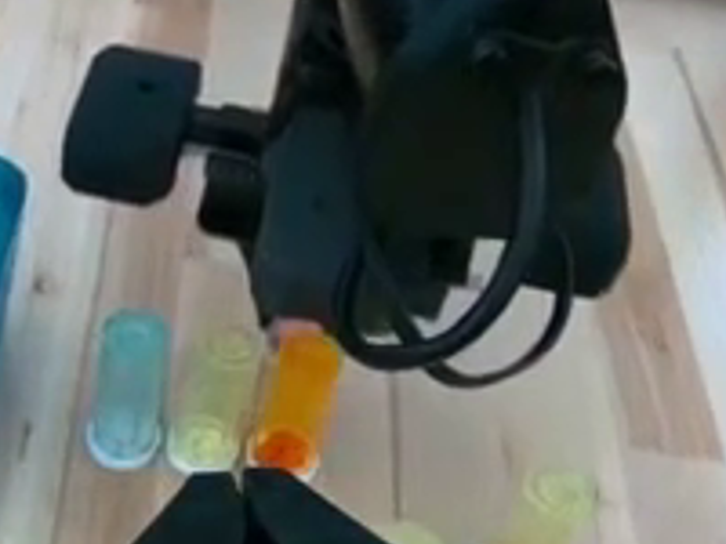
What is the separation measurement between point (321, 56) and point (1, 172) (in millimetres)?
143

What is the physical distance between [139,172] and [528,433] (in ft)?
0.631

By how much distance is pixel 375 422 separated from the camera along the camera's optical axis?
1.519ft

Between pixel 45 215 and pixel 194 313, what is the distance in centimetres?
8.4

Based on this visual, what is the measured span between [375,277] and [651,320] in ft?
0.787

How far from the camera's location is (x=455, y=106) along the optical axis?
264mm

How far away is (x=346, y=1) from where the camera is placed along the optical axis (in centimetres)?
29.1

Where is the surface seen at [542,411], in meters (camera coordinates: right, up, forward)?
(0.069, -0.056, 0.488)

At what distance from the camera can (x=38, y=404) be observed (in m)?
0.429

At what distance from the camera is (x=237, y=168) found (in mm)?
387

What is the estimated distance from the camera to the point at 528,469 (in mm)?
464

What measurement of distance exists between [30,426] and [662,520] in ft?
0.780

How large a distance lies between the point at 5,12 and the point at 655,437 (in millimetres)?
381

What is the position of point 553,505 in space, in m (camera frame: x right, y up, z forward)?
(0.065, -0.083, 0.430)

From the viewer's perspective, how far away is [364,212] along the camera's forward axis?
0.942 feet

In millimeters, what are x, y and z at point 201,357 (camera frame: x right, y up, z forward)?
(-62, -32, 444)

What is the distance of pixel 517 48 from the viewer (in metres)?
0.254

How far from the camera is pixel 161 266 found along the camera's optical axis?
497 millimetres

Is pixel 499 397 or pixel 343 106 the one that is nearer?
pixel 343 106
